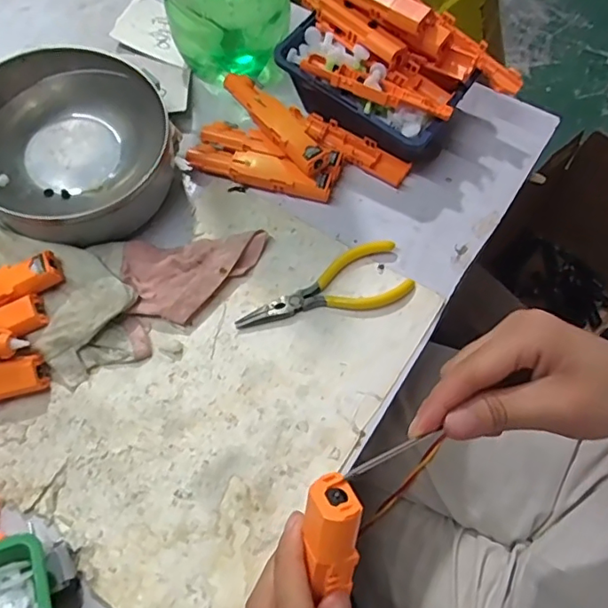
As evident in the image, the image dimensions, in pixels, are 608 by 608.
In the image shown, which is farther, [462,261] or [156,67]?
[156,67]

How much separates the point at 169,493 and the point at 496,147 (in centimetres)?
36.7

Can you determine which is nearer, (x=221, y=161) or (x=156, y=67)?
(x=221, y=161)

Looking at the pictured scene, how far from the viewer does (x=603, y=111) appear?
4.123 ft

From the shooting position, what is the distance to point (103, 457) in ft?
1.189

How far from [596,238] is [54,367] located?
99.4 cm

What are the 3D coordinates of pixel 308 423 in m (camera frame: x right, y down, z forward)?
(0.004, 0.078, 0.367)

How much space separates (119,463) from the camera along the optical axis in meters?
0.360

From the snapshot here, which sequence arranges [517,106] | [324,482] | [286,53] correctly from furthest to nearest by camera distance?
[517,106], [286,53], [324,482]

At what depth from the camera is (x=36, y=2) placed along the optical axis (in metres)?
0.554

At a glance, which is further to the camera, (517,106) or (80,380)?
(517,106)

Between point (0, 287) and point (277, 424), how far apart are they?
20.8 cm

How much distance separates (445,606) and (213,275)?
309 mm

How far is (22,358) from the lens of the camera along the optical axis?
37.4cm

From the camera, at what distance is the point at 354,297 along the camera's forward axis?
0.402 metres

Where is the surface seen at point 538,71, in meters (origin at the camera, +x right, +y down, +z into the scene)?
(0.583, -0.578, 1.334)

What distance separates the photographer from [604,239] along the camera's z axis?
1.026 m

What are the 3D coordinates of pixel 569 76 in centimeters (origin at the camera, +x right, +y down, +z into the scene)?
(65.6, -56.1, 132.2)

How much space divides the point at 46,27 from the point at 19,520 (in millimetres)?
447

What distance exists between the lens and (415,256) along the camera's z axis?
1.374 feet

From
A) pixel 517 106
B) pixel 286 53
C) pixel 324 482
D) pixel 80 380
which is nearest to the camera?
pixel 324 482

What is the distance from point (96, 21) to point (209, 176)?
223 millimetres

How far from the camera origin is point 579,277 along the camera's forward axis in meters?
1.091
